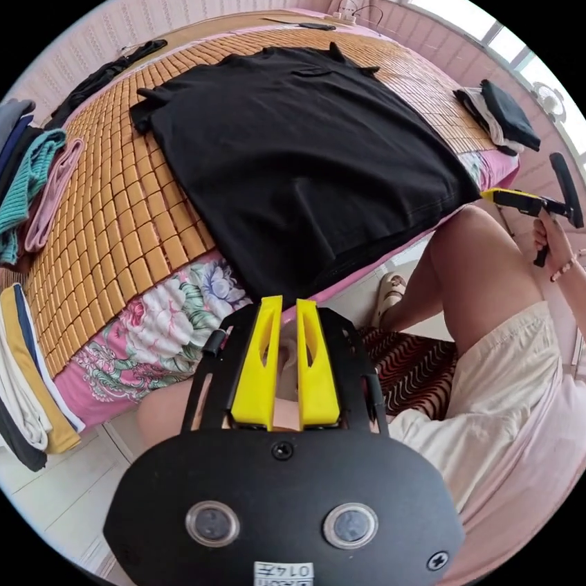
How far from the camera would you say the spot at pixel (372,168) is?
roughly 23.2 cm

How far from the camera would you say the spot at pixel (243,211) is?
roughly 21.1 cm

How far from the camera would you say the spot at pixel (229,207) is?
roughly 21.0 cm

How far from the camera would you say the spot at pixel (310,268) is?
roughly 22.1 cm

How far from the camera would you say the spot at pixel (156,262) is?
roughly 19.5 cm

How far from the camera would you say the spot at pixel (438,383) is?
roughly 23.7 cm

